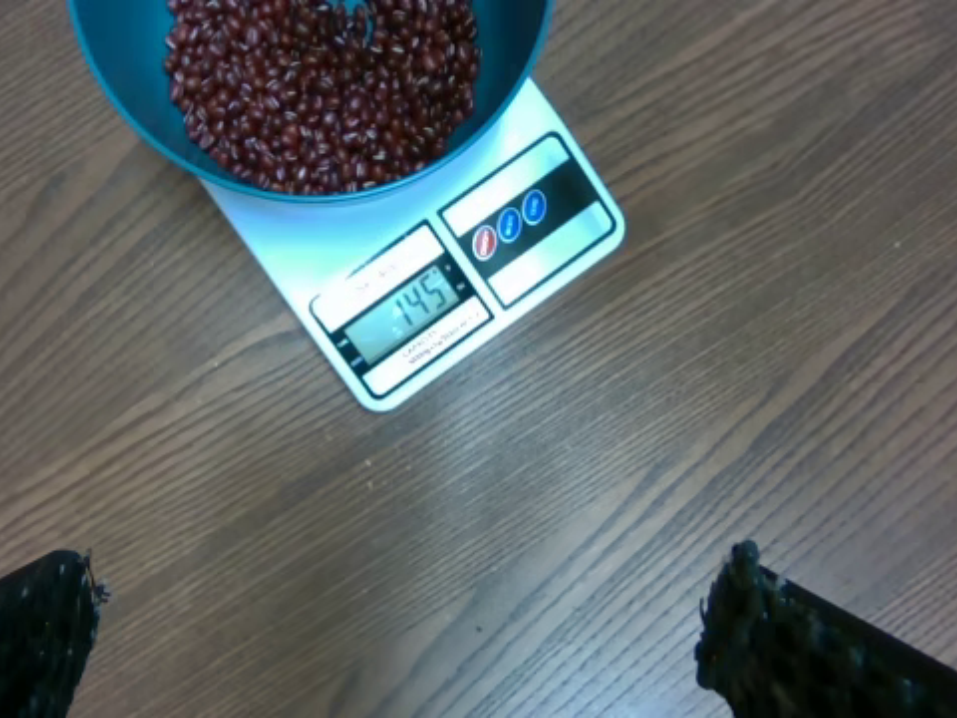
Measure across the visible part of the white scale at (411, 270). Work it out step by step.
Actual span: about 15.2 cm
Edge pixels: (290, 303), (557, 114)
Span in the image = sqrt((557 - 290)^2 + (303 - 114)^2) = 327 px
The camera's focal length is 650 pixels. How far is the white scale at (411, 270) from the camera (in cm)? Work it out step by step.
Depth = focal length * actual span / span in the image = 650 * 15.2 / 327 = 30.2 cm
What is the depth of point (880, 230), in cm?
32.5
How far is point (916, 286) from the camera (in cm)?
32.4
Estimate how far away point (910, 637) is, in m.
0.318
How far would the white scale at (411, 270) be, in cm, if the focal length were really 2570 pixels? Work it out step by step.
Depth = focal length * actual span / span in the image = 2570 * 15.2 / 327 = 119.5 cm
